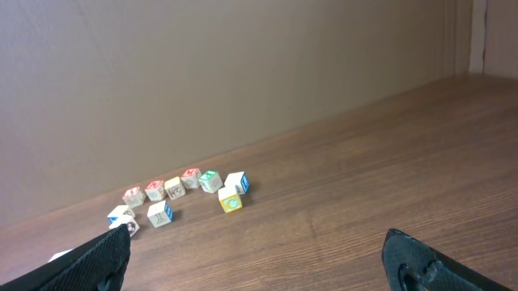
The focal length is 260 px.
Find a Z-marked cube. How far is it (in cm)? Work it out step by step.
Location: (160, 215)
Opposite edges: (155, 204), (165, 224)
Span in the image = sqrt((165 - 155)^2 + (224 - 204)^2) = 22 px
Real span ≈ 3.8 cm
Distance from the camera = focal length * real span / span in the image = 260 * 3.8 / 22 = 44.9 cm
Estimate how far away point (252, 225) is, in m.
0.38
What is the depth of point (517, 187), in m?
0.30
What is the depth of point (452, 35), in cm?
57.9
